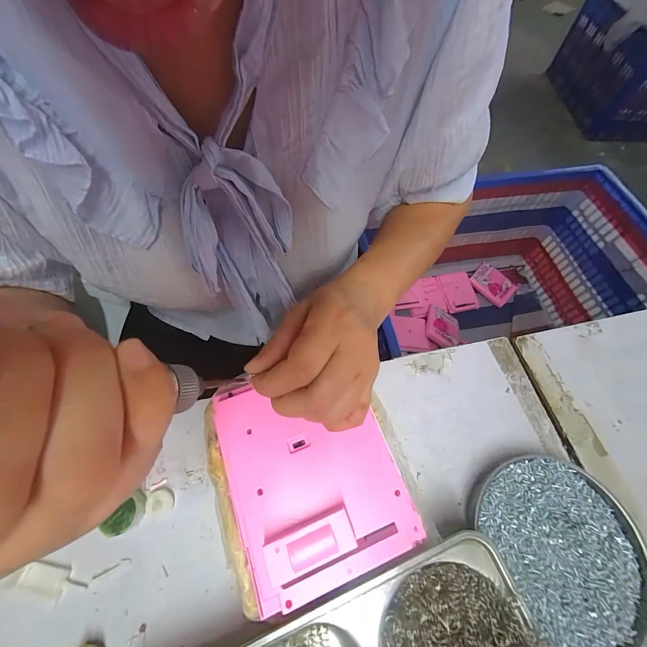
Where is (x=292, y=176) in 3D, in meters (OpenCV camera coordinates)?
(-0.023, -0.109, 0.212)

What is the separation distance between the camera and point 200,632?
225mm

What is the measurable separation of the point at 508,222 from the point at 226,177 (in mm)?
1318

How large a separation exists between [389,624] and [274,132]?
1.129 ft

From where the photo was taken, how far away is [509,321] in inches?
43.31

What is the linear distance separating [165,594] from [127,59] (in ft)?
1.202

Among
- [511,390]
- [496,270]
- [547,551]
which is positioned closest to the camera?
[547,551]

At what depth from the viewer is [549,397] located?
305mm

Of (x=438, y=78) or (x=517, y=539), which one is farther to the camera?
(x=517, y=539)

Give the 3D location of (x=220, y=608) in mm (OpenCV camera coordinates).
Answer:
(-84, 231, 231)

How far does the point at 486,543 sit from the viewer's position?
0.213 meters

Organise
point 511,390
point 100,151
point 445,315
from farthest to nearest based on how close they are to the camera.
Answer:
point 445,315 → point 511,390 → point 100,151

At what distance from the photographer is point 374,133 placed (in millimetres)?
209

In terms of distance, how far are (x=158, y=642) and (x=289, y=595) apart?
0.127 metres

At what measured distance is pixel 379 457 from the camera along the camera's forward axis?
229mm

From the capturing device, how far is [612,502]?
0.250 meters

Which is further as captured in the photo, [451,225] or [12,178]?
[451,225]

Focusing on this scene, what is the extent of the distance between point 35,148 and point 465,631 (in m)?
0.381

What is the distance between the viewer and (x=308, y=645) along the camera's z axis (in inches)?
8.46

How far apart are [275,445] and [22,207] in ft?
0.760

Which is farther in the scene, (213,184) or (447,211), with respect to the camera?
(447,211)

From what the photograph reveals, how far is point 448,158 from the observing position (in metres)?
0.255

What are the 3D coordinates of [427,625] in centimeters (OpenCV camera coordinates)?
(7.2, 20.7, 19.6)
